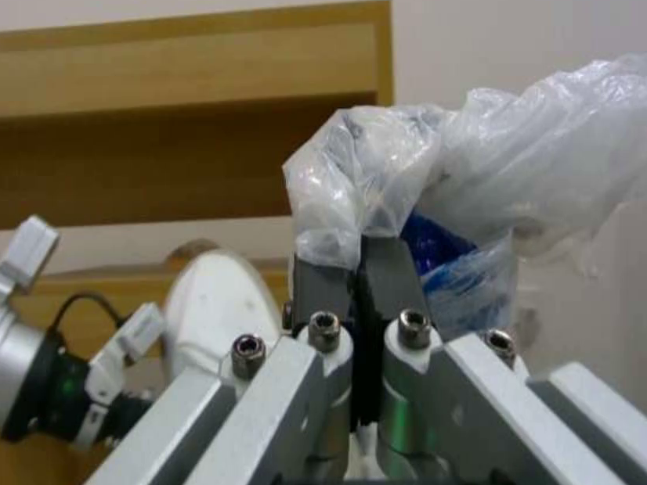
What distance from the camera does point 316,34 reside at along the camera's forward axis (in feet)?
1.807

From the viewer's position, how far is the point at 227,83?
1.809ft

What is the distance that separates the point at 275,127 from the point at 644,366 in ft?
4.289

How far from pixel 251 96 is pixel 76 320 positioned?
349mm

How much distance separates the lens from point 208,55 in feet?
1.807

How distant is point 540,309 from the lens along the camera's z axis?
1.235 metres

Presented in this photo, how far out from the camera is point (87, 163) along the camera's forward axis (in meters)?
0.862

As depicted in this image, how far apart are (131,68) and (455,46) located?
1.019m

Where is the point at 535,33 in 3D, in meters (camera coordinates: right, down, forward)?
(0.682, -0.507, 1.218)

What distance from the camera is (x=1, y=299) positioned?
27.5cm

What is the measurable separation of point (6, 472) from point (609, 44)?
1.741 m

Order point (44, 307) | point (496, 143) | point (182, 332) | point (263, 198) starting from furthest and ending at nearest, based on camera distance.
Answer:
point (263, 198) → point (44, 307) → point (182, 332) → point (496, 143)

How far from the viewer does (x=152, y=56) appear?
549mm

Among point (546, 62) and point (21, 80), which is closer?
point (21, 80)

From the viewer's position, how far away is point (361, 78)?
1.807 feet

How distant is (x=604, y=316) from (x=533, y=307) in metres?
0.256

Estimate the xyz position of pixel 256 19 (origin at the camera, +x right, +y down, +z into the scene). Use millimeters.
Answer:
(-98, -245, 541)

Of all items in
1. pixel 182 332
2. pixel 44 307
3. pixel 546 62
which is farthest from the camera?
pixel 546 62

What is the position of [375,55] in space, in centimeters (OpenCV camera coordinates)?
(7.6, -20.7, 55.0)

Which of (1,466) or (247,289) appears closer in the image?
(247,289)

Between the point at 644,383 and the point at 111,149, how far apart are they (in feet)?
5.436

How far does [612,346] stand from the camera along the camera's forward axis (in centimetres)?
124.4

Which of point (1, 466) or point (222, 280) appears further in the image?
point (1, 466)
